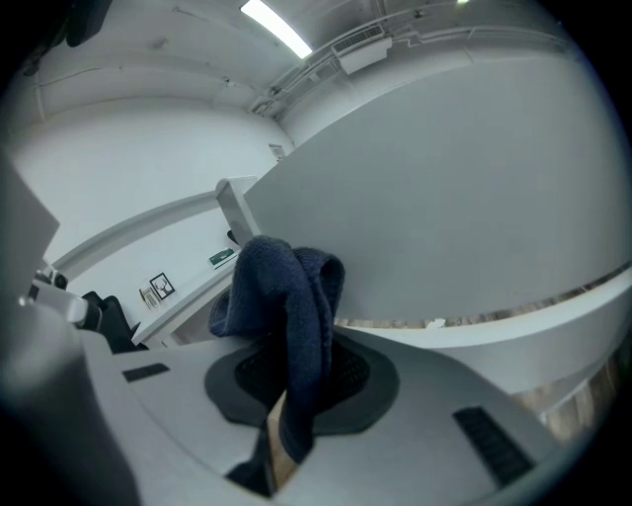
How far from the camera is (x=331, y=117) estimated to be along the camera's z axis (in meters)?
2.335

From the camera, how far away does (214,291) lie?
1.756ft

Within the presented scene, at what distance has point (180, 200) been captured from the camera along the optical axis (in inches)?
44.47

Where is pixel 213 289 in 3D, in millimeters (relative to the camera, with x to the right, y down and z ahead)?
(-392, 152, 533)

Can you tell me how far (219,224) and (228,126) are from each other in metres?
1.556

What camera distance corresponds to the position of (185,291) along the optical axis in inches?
45.37

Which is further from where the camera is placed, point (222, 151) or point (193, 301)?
point (222, 151)

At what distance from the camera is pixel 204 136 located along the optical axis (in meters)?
1.374

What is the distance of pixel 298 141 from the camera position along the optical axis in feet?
9.310

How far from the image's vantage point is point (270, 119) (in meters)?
2.495

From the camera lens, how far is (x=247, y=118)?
198.8 centimetres

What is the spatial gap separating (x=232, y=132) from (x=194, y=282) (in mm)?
2123

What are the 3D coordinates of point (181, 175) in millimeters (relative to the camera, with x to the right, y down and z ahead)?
(-1331, -779, 1145)

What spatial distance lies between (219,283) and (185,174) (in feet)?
4.790

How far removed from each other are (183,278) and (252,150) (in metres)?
2.033

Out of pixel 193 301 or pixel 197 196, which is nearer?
pixel 193 301

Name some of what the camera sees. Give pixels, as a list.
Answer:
- cloth [288, 297]

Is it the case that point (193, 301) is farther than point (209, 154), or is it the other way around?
point (209, 154)
